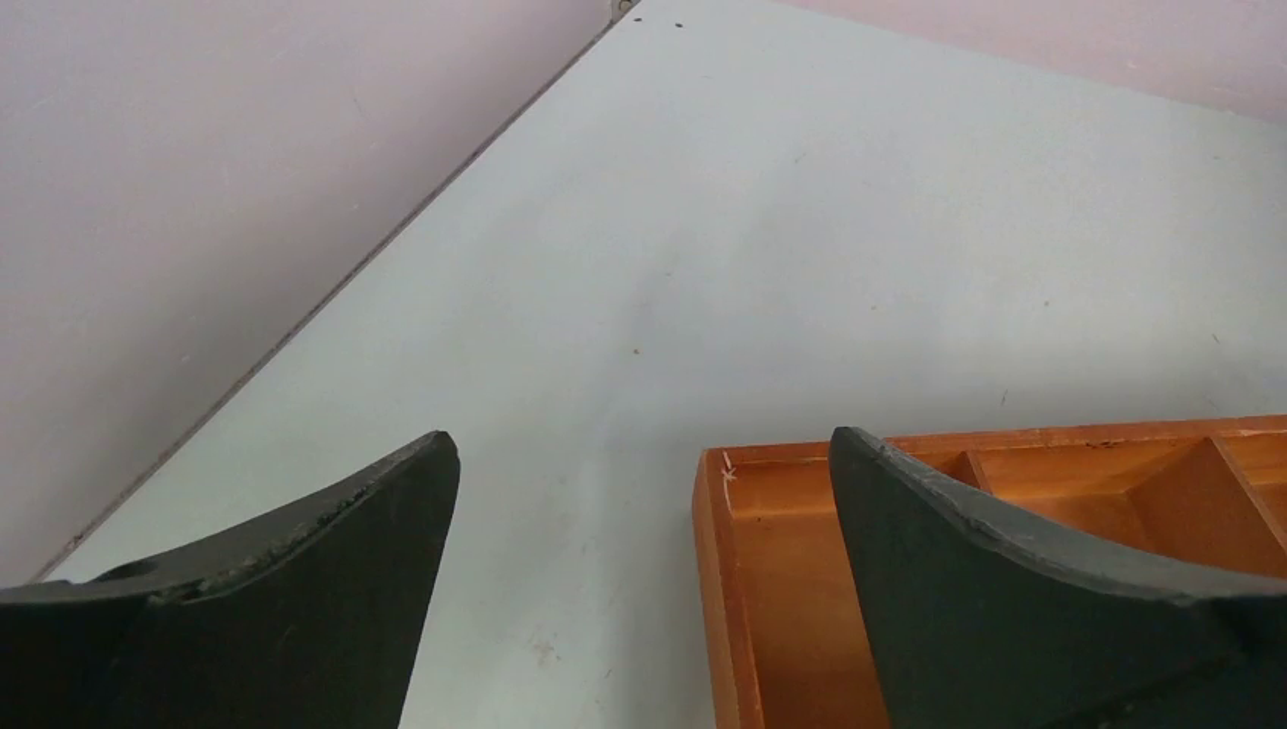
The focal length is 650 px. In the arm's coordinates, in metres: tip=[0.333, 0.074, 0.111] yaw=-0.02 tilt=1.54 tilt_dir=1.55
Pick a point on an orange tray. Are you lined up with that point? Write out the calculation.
Orange tray: at (1172, 486)
Going straight down, the gripper lands at: (637, 595)
Gap right in the picture: about 0.191 m
Gap up in the picture: about 0.030 m
Picture right, in the arm's axes = (cos(yaw), sin(yaw)) = (cos(-0.02), sin(-0.02)) = (1.000, -0.020)
Picture up, in the arm's axes = (-sin(yaw), cos(yaw)) = (0.020, 1.000)
Move = gap right * picture right + gap up * picture up = 0.191 * (1.000, -0.020) + 0.030 * (0.020, 1.000) = (0.192, 0.026) m
Goal = tip + move = (0.333, 0.074) + (0.192, 0.026) = (0.525, 0.100) m
Distance to move = sqrt(0.192^2 + 0.026^2) = 0.194 m
Lined up (within 0.02 m)? 0.194 >= 0.02, so no
